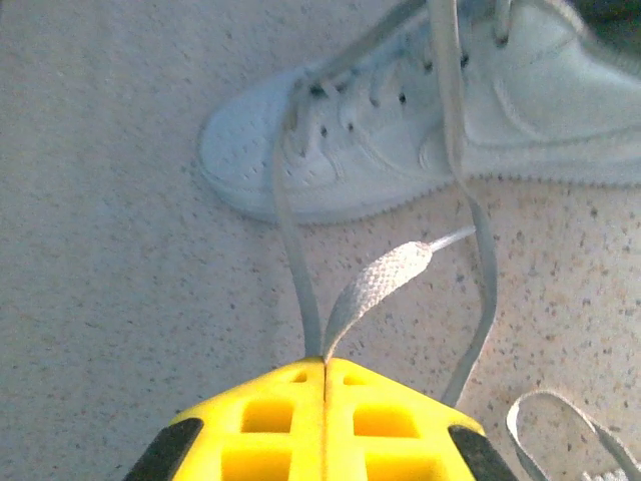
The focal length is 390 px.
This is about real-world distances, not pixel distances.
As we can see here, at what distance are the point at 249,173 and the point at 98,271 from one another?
175mm

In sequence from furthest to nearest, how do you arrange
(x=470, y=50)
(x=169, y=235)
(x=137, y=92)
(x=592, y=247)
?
(x=137, y=92) → (x=169, y=235) → (x=592, y=247) → (x=470, y=50)

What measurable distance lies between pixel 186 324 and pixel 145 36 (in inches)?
9.56

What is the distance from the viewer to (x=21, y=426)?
11.85 inches

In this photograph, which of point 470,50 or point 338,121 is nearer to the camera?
point 470,50

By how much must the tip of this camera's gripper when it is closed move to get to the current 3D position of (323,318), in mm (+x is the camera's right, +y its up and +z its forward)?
(0, -13, 144)

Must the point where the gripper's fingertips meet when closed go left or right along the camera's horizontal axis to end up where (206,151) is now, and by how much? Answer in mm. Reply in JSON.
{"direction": "left", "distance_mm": 66}

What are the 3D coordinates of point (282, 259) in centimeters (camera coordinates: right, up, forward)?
(-2.4, -1.2, 25.2)

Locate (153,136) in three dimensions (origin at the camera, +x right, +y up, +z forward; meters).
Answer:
(-0.131, 0.081, 0.304)

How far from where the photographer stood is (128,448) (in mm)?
267

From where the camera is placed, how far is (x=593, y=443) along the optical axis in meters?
0.18

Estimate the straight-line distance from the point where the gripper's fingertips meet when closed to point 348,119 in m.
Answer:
0.11

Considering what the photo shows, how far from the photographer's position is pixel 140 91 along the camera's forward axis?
31.7 cm

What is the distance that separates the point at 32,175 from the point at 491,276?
0.38 metres

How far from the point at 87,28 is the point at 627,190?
43.3cm

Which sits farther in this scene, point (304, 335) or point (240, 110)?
point (304, 335)

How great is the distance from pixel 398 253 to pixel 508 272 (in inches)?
5.54

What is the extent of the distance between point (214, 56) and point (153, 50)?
0.06m

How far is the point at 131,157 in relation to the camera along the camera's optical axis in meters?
0.31

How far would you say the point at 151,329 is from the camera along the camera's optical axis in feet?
0.91

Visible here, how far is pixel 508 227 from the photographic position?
0.692ft

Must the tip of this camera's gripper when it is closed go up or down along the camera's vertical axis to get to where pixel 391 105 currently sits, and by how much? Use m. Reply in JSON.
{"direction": "up", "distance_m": 0.088}

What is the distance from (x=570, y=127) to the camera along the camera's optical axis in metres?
0.13

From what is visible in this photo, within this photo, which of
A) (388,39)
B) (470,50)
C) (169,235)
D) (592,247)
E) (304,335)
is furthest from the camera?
(169,235)

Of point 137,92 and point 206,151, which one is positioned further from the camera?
point 137,92

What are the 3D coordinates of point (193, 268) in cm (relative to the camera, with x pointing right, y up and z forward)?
(-8.9, -2.0, 27.3)

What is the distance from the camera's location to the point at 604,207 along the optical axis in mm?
197
